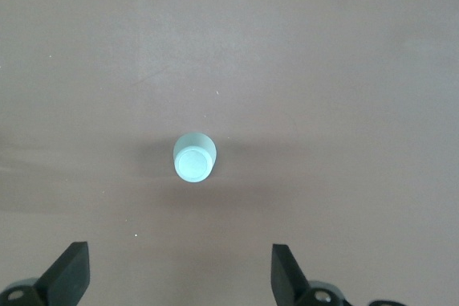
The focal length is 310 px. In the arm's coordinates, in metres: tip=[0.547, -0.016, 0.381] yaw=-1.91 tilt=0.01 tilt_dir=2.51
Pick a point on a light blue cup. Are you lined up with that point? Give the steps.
Light blue cup: pixel (194, 148)
Spot straight below the gripper: (195, 152)
Error right in the image ≈ -0.001 m
Error up in the image ≈ 0.006 m
Image right, in the arm's axes = (cos(yaw), sin(yaw)) = (cos(-1.91), sin(-1.91)) = (-0.333, -0.943)
Image up, in the arm's axes = (-sin(yaw), cos(yaw)) = (0.943, -0.333)
Move = error right · image right + error up · image up = -0.001 · (-0.333, -0.943) + 0.006 · (0.943, -0.333) = (0.006, -0.001) m
Target = tip + move = (0.547, -0.016) + (0.006, -0.001) = (0.553, -0.017) m
Distance to move = √(0.006² + (-0.001)²) = 0.006 m
Lined up (within 0.02 m)? 0.006 < 0.02, so yes
